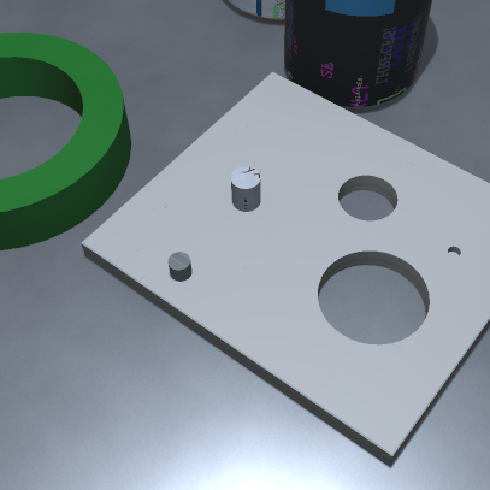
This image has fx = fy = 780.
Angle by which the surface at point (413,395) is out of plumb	90 deg
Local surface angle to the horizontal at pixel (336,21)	90 deg
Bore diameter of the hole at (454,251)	5 millimeters
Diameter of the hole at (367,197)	25 millimeters
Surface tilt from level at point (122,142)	90 deg
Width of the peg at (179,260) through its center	9 millimeters
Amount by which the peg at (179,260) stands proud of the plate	8 millimeters
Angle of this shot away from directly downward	37 deg
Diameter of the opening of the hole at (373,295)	43 millimeters
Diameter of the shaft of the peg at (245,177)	12 millimeters
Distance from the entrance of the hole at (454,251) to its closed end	3 millimeters
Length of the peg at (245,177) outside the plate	15 millimeters
